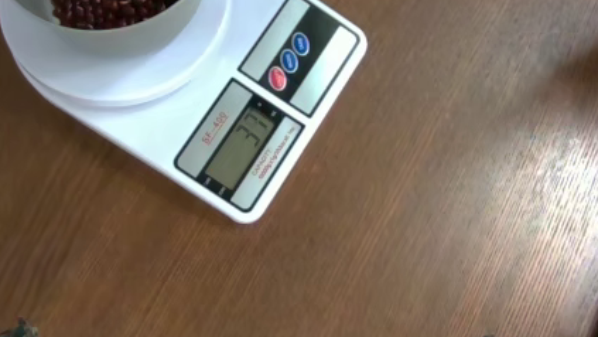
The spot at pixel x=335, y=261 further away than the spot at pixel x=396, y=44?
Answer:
nope
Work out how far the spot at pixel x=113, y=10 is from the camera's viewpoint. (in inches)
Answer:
10.5 inches
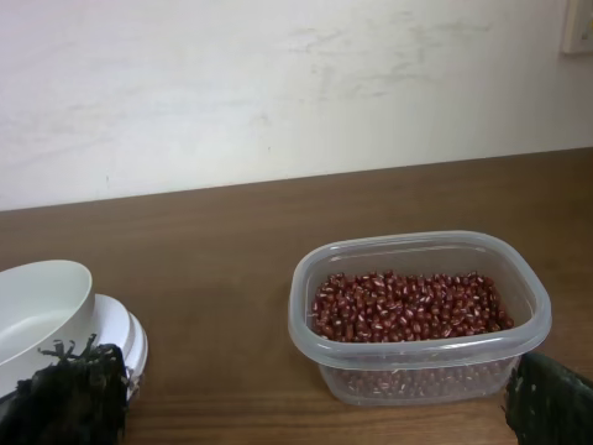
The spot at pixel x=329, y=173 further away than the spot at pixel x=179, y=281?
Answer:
yep
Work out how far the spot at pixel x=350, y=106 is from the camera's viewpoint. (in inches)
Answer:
22.6 inches
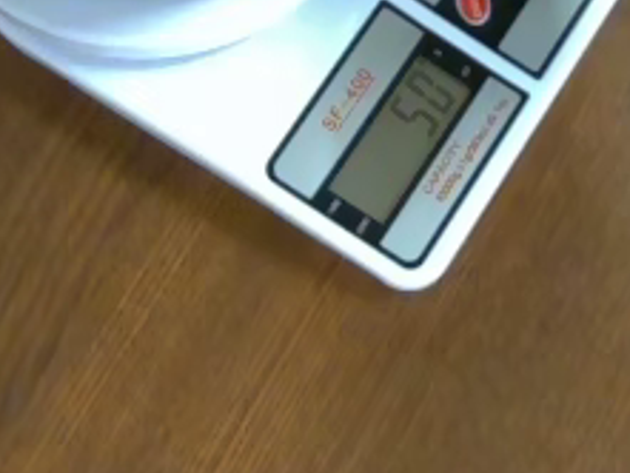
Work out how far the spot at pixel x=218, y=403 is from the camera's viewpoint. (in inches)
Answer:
11.6 inches
